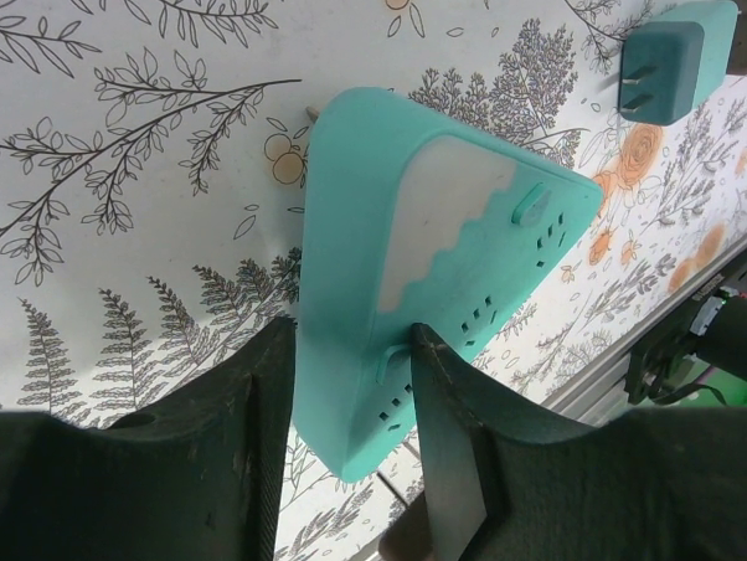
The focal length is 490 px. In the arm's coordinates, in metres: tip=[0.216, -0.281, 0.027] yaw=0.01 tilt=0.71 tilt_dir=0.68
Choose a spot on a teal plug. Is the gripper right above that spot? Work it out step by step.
Teal plug: at (674, 66)
Spot straight below the gripper: (349, 330)
Offset right in the picture ≈ 0.169 m
Offset up in the picture ≈ 0.069 m
Picture right, in the arm's axes = (cos(yaw), sin(yaw)) = (cos(0.01), sin(0.01)) = (1.000, 0.010)
Picture up, in the arm's axes = (-sin(yaw), cos(yaw)) = (-0.010, 1.000)
Move = offset right × picture right + offset up × picture up = 0.169 × (1.000, 0.010) + 0.069 × (-0.010, 1.000) = (0.168, 0.071) m
Goal = tip + move = (0.216, -0.281) + (0.168, 0.071) = (0.384, -0.210) m
Length of the move = √(0.168² + 0.071²) = 0.182 m
Lined up (within 0.02 m)? 0.182 ≥ 0.02, so no
